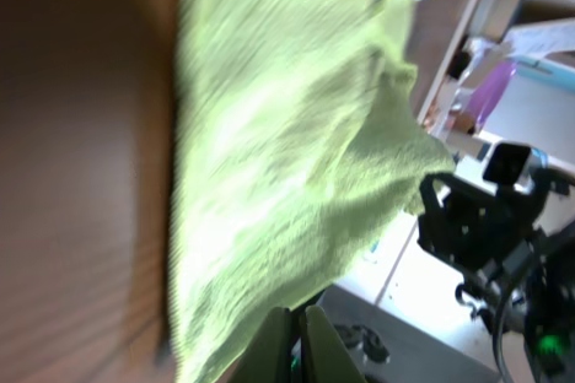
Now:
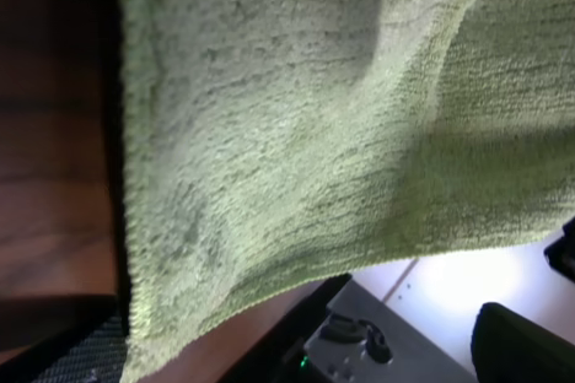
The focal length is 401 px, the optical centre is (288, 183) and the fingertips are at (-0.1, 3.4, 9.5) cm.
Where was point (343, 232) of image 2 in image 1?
[297, 275]
